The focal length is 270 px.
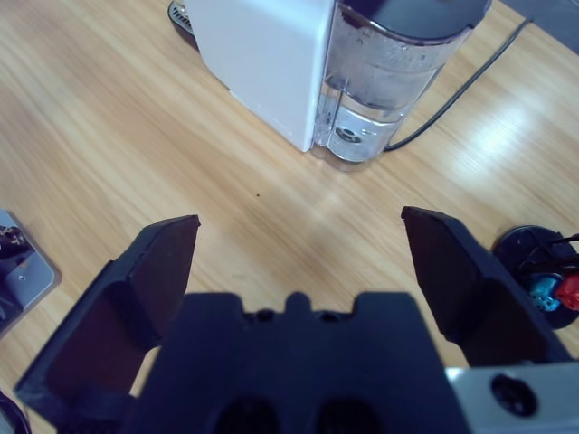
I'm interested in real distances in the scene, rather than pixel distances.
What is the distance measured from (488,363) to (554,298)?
0.799 feet

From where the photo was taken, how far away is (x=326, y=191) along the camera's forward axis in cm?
30.4

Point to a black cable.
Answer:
(461,91)

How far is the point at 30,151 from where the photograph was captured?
0.300 m

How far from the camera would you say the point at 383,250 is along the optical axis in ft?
0.947

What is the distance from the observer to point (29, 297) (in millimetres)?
251

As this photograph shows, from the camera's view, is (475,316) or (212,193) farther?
(212,193)

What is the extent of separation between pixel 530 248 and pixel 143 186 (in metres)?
0.426

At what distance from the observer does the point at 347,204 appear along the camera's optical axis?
0.988ft

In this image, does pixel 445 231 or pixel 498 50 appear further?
pixel 498 50

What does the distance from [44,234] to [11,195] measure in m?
0.067

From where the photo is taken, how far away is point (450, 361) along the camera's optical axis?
0.252 meters

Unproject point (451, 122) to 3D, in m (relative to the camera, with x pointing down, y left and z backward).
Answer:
(-0.135, -0.195, -0.337)

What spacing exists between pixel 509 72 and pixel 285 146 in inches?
13.17

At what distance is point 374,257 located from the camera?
11.28 inches

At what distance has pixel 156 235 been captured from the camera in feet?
0.285

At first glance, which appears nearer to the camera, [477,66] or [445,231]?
[445,231]

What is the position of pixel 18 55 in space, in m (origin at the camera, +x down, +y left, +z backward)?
(-0.234, 0.373, -0.336)
